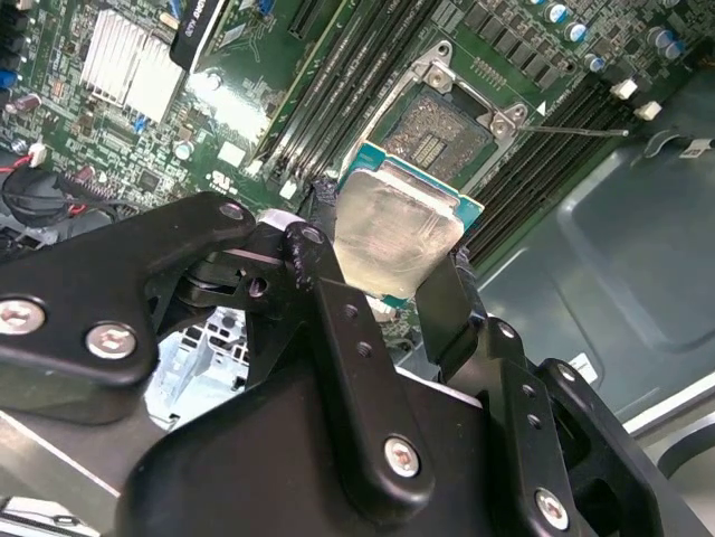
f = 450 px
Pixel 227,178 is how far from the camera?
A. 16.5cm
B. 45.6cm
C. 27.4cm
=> C. 27.4cm
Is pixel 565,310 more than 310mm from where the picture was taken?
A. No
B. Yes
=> A. No
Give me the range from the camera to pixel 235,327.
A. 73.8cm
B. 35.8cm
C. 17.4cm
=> B. 35.8cm
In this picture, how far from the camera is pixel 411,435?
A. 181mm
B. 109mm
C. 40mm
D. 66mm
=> D. 66mm
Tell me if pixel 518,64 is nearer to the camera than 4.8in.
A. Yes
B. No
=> B. No
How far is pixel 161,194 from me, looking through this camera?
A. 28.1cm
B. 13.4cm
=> A. 28.1cm
